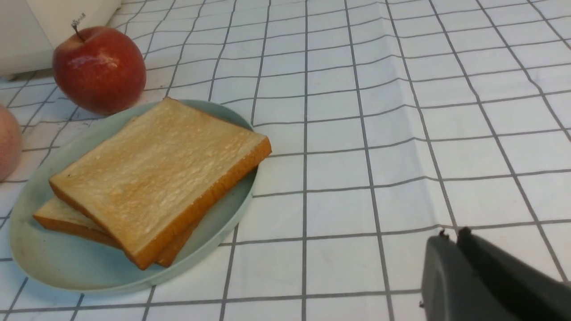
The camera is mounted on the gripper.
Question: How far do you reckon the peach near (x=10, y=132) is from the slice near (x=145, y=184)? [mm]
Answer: Somewhere around 163 mm.

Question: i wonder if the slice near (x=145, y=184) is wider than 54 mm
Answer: Yep.

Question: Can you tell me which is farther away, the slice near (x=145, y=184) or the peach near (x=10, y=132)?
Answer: I think the peach.

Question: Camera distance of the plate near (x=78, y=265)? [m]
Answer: Estimated at 0.270 m.

